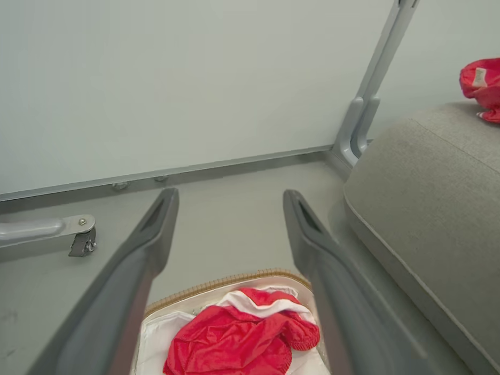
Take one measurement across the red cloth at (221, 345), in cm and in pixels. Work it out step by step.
Real size ~ 20.6 cm
Endpoints: (171, 345), (315, 345)
Apparent size = 315 - 171 = 144 px
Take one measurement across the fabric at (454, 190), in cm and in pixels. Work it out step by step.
Real size ~ 44.1 cm
Endpoints: (454, 103), (454, 349)
Apparent size = 349 - 103 = 246 px
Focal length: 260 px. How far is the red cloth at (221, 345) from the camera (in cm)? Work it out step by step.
Distance from the camera = focal length * real size / apparent size = 260 * 20.6 / 144 = 37.2 cm
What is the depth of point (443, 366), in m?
0.450
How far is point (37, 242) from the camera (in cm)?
56.8
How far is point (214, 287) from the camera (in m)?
0.381
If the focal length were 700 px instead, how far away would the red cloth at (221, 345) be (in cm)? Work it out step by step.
Distance from the camera = focal length * real size / apparent size = 700 * 20.6 / 144 = 100.1 cm
